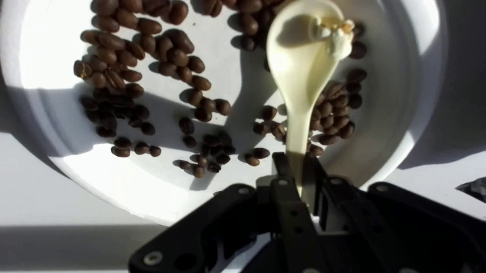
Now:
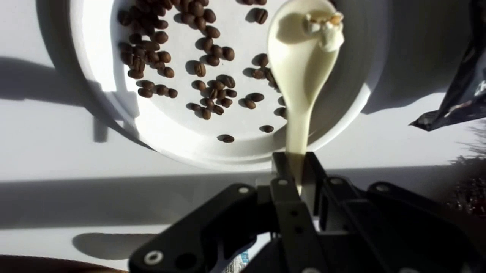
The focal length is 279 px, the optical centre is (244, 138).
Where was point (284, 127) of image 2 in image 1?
hidden
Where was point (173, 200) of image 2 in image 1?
hidden
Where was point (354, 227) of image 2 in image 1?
on the gripper
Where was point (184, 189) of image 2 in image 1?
hidden
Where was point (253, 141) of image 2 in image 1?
hidden
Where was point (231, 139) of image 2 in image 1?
hidden
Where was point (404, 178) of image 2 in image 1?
hidden
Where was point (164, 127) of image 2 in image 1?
[147, 186]
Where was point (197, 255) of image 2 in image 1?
on the gripper
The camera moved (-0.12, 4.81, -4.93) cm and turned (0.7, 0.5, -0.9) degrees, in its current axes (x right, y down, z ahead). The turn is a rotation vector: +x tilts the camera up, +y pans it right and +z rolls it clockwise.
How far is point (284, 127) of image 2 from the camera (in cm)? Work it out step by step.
In image 1: hidden, so can't triangulate
Depth by eye: about 26.1 cm
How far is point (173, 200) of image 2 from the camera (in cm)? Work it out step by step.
In image 1: hidden, so can't triangulate
Depth by eye: about 34.2 cm
